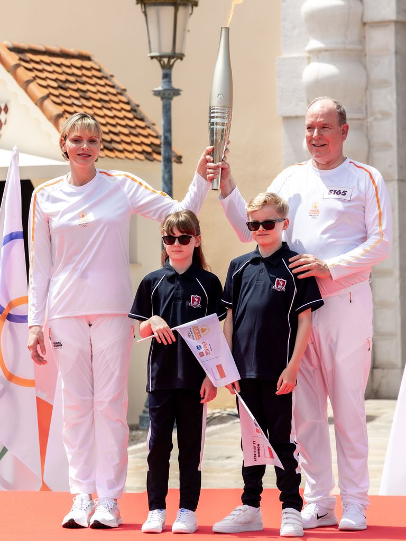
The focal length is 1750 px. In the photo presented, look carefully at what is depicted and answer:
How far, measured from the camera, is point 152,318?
7504 millimetres

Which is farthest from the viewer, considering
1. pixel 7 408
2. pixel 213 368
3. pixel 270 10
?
pixel 270 10

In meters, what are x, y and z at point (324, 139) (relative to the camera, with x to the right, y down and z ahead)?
(0.54, -0.58, 7.70)

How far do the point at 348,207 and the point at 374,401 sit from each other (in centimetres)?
899

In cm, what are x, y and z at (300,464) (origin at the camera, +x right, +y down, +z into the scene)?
(44, 88, 790)

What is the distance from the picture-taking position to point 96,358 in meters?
7.81

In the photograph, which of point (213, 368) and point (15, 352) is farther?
point (15, 352)

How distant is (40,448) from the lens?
10921 millimetres

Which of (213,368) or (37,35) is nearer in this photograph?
(213,368)

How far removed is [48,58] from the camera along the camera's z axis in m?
18.2

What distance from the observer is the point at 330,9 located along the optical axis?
16200 mm

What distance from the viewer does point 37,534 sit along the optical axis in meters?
7.45

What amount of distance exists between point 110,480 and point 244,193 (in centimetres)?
1042

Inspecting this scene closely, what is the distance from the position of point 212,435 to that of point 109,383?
26.3 ft

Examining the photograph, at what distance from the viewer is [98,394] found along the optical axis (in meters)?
7.83

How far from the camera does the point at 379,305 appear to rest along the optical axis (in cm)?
1658

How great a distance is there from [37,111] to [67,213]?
29.6 feet

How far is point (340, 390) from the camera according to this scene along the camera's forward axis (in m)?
7.64

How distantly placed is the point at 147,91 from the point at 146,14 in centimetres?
442

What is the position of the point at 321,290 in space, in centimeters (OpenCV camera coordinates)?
(52, 9, 764)

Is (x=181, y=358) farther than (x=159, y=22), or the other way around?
(x=159, y=22)

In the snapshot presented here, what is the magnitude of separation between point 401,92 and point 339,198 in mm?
8917

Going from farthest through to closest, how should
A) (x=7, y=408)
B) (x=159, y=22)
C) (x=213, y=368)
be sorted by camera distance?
(x=159, y=22), (x=7, y=408), (x=213, y=368)
